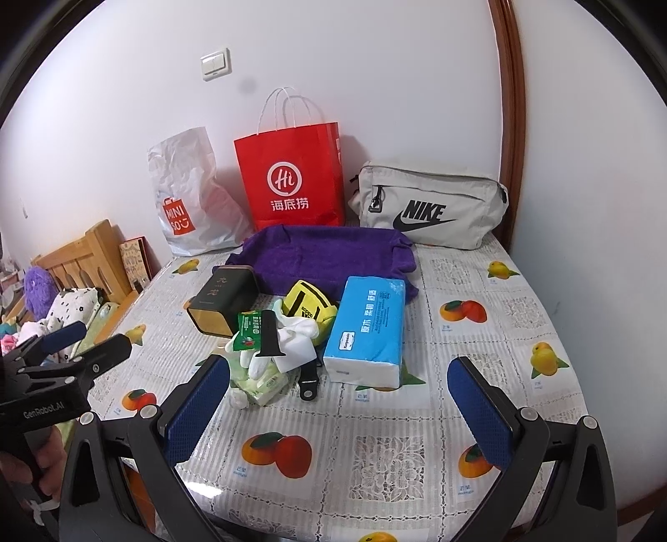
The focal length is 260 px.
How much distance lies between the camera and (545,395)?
23.5 centimetres

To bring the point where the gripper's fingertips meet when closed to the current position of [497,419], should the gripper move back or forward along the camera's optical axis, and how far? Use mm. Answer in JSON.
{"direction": "back", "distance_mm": 66}

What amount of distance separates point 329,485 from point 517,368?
285 millimetres

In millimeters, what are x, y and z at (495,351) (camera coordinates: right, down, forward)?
(226, 98, 314)

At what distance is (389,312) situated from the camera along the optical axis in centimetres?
32.2

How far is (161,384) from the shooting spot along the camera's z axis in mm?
308

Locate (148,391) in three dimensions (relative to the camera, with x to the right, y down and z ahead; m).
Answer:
(-0.301, 0.170, 0.295)

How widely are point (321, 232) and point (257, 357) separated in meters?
0.395

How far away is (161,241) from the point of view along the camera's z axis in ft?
2.612

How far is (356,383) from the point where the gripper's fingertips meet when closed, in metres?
0.196

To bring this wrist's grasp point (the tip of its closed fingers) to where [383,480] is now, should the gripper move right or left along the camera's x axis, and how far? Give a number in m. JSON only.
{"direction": "right", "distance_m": 0.045}

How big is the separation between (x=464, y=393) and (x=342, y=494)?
0.666 feet

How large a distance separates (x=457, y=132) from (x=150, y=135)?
3.090ft

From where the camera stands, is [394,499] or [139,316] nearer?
[394,499]

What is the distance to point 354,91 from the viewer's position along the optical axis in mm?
518

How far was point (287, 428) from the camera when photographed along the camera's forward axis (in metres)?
0.263

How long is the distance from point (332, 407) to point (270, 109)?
0.688m

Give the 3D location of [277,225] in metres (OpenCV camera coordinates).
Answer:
(-0.152, -0.145, 0.616)

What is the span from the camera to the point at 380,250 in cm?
54.2

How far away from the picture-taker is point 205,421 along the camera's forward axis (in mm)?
80

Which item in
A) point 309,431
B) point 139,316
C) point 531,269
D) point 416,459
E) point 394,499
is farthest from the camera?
point 531,269

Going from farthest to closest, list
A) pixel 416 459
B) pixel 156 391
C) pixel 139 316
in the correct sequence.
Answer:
pixel 139 316
pixel 156 391
pixel 416 459

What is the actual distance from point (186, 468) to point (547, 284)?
795 mm

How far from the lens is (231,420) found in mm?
270

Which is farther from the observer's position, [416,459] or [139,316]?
[139,316]

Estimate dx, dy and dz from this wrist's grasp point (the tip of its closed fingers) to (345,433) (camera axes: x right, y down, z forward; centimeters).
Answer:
(0.6, 13.2, 12.4)

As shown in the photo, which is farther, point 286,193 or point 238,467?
point 286,193
